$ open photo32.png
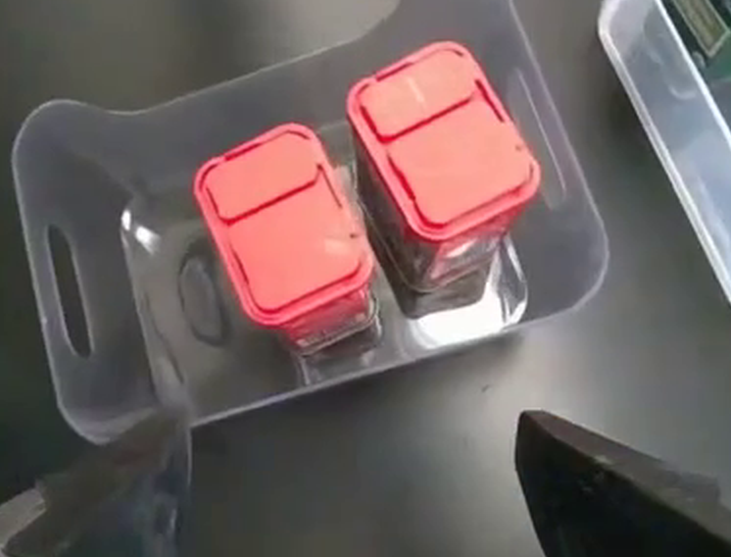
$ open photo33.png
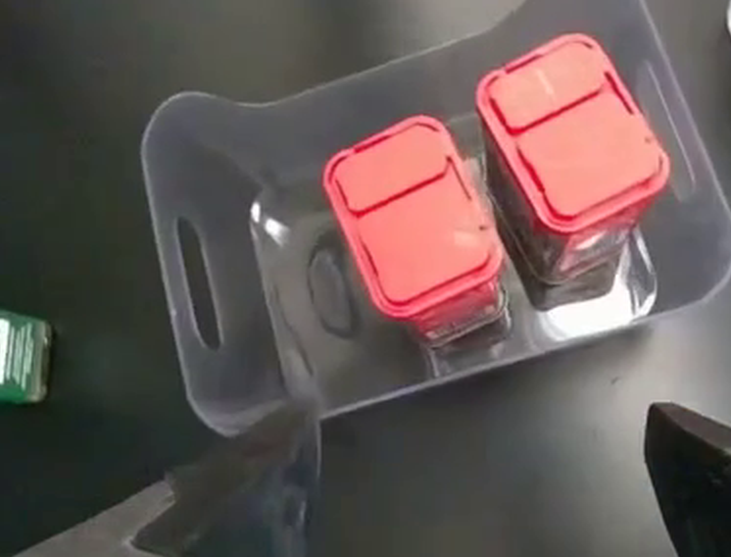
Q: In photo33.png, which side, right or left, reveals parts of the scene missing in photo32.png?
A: left
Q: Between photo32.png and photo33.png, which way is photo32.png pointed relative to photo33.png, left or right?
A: right
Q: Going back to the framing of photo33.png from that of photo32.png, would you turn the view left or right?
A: left
